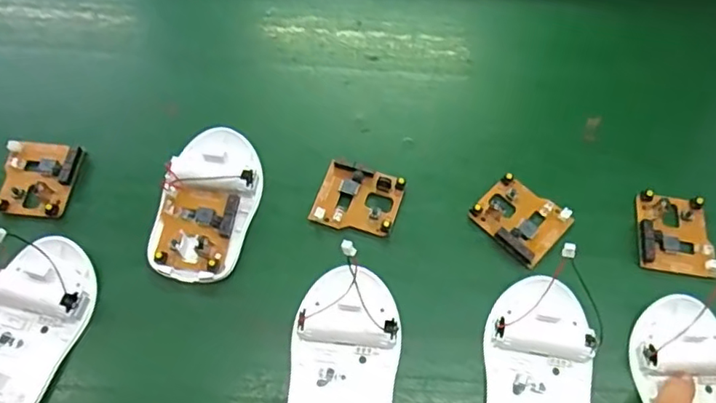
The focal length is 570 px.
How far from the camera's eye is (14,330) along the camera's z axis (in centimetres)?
31.2

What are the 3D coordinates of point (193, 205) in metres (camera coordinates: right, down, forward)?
(-0.099, 0.002, 0.342)

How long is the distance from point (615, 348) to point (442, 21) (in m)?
0.253

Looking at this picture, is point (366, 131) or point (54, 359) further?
point (366, 131)

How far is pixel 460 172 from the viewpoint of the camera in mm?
367

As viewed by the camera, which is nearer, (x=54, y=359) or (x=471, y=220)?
(x=54, y=359)

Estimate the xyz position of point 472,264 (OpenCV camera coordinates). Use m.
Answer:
(0.069, 0.038, 0.340)

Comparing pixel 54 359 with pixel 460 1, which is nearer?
pixel 54 359

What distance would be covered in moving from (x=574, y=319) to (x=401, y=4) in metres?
0.258

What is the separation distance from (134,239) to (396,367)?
0.555 ft

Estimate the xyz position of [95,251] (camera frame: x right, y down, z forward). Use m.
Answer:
(-0.154, 0.029, 0.333)

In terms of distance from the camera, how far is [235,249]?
33.6 cm

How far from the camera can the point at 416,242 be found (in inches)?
13.64

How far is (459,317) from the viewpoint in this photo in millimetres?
326

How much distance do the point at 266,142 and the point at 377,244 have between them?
10.1 centimetres

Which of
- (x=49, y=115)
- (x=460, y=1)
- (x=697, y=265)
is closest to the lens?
(x=697, y=265)

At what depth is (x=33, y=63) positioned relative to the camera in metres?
0.394

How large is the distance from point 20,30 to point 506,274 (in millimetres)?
375

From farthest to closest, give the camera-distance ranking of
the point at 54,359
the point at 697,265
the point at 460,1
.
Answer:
the point at 460,1, the point at 697,265, the point at 54,359

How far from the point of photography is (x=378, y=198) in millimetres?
354

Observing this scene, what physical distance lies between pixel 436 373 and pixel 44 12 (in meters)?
0.371

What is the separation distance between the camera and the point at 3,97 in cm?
38.7

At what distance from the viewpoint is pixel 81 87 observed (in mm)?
395
